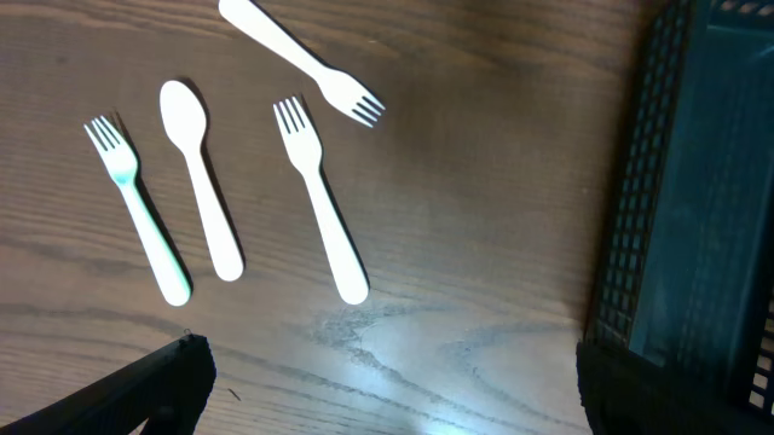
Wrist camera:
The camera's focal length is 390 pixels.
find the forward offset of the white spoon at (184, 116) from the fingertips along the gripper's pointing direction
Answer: 24.2 cm
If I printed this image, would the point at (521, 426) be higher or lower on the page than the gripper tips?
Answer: lower
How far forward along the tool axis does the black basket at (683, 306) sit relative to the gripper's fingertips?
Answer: 15.0 cm
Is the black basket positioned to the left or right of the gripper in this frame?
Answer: right
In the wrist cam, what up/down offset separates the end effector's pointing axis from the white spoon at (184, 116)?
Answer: 0.8 cm up
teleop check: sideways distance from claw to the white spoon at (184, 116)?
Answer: 16.2 cm left
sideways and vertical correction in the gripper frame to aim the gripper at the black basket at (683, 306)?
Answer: 20.9 cm right / 10.6 cm down
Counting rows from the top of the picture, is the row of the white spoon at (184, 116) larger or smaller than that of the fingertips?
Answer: smaller
